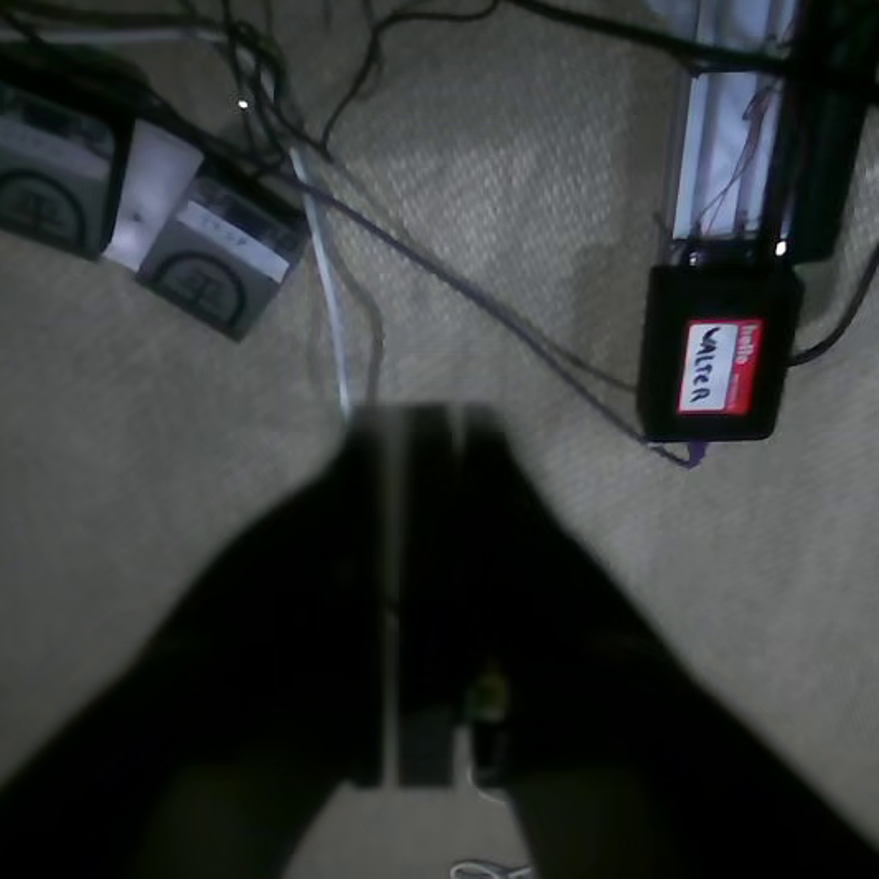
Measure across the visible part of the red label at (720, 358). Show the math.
Real span ≈ 6.9 cm
Opposite edges: (712, 414), (727, 320)
Span in the image = √((727 − 712)² + (414 − 320)²) = 95 px
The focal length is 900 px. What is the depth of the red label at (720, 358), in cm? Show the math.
Distance = focal length × real span ÷ span in the image = 900 × 6.9 ÷ 95 = 65.4 cm
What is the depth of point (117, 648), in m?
0.87
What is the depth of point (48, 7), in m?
0.59
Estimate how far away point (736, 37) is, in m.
0.55
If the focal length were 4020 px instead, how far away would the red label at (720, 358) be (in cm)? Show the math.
Distance = focal length × real span ÷ span in the image = 4020 × 6.9 ÷ 95 = 292.0 cm
